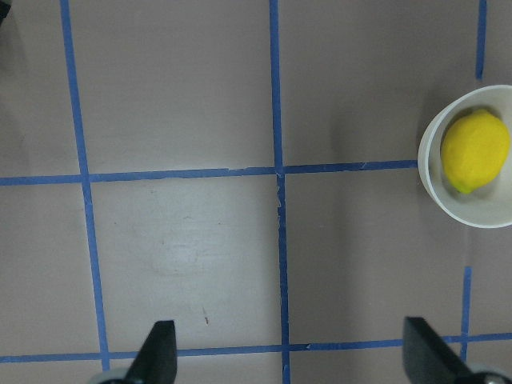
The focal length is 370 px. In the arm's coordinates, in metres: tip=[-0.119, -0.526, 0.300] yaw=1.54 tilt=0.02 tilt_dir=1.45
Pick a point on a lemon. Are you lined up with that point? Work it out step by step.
Lemon: pixel (474, 151)
Where the gripper would land: (264, 211)
Error right in the image: about 0.225 m
Error up in the image: about 0.069 m
Image right, in the arm's axes = (cos(yaw), sin(yaw)) = (cos(1.54), sin(1.54)) = (0.031, 1.000)
Image up, in the arm's axes = (-sin(yaw), cos(yaw)) = (-1.000, 0.031)
Move = error right * image right + error up * image up = 0.225 * (0.031, 1.000) + 0.069 * (-1.000, 0.031) = (-0.062, 0.227) m
Goal = tip + move = (-0.119, -0.526) + (-0.062, 0.227) = (-0.181, -0.299) m
Distance to move = sqrt((-0.062)^2 + 0.227^2) = 0.235 m
Lined up (within 0.02 m)? 0.235 >= 0.02, so no
